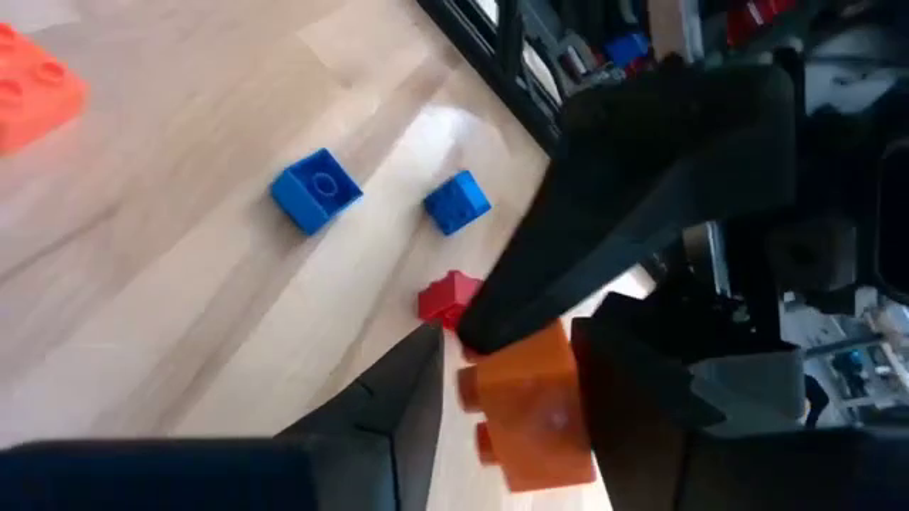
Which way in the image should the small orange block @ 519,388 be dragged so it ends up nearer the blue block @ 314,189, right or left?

Left

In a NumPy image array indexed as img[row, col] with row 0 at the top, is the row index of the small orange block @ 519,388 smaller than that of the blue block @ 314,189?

No

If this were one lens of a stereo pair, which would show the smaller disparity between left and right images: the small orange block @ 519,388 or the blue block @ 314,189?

The blue block

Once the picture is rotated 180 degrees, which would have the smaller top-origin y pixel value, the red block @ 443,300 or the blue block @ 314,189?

The red block

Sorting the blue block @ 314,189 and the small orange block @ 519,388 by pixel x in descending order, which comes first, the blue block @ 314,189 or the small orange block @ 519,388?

The small orange block

